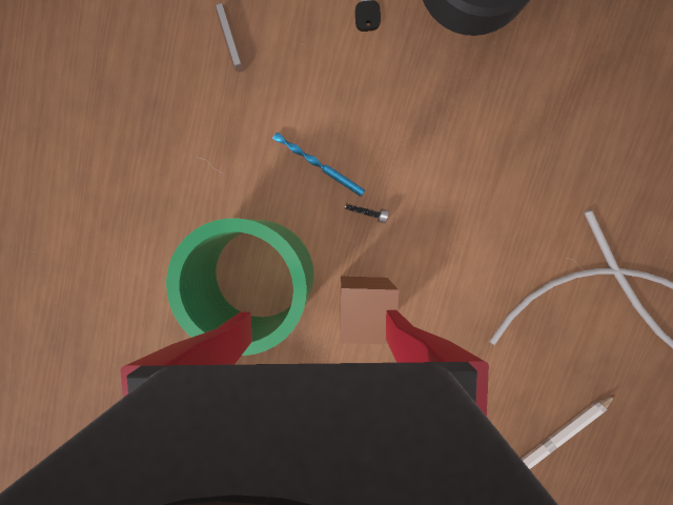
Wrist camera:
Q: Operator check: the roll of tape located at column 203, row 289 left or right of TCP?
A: Confirmed: left.
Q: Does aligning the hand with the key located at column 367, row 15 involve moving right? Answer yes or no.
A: Yes.
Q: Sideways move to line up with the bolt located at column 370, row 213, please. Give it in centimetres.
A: My estimate is 3.7 centimetres right.
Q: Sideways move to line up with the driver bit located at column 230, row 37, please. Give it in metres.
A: About 0.069 metres left.
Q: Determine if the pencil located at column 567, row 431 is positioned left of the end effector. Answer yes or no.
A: No.
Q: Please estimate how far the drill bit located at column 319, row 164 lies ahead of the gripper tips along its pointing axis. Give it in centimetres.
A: 6.9 centimetres or so.
